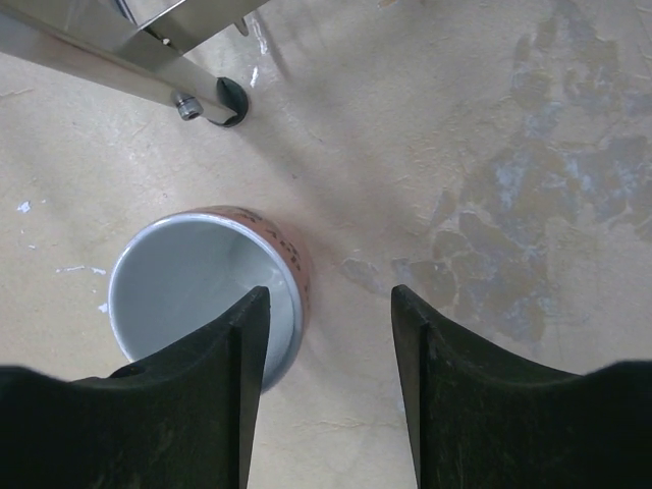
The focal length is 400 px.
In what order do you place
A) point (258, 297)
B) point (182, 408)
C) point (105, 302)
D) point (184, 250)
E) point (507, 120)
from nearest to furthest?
point (182, 408) → point (258, 297) → point (184, 250) → point (507, 120) → point (105, 302)

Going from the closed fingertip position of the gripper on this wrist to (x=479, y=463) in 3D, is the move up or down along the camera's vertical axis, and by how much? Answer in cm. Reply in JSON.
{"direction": "down", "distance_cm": 2.0}

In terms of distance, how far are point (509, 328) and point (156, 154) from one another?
0.699 ft

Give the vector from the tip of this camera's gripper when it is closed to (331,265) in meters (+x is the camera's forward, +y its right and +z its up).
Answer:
(0.068, 0.000, 0.007)

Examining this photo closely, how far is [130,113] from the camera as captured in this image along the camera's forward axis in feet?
0.687

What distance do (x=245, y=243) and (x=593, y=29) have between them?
0.200m

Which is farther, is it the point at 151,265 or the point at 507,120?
the point at 507,120

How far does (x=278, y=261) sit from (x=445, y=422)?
0.228ft

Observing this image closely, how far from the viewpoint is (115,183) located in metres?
0.218

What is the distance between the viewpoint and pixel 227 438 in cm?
9.0

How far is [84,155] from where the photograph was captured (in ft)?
0.709

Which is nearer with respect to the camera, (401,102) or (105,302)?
(401,102)

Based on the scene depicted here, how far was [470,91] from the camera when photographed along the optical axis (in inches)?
7.68

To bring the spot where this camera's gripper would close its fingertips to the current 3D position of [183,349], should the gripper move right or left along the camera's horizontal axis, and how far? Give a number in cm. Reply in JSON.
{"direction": "left", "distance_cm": 3.2}

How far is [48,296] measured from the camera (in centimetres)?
23.5

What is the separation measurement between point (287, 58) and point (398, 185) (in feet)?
0.277

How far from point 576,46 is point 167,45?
0.182 metres

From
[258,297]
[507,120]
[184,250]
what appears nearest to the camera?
[258,297]

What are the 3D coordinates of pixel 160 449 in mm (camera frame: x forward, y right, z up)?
(61, -26, -31)

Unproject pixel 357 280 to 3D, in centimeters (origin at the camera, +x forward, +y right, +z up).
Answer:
(21.8, 1.3, -1.7)

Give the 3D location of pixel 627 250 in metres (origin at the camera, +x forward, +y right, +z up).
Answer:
(0.204, 0.152, 0.000)

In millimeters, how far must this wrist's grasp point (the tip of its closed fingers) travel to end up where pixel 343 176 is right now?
80

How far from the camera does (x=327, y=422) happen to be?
9.34 inches

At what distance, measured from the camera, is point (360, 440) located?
0.238 m

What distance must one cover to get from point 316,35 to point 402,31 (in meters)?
0.042

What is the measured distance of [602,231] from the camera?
0.203m

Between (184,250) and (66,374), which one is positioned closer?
(184,250)
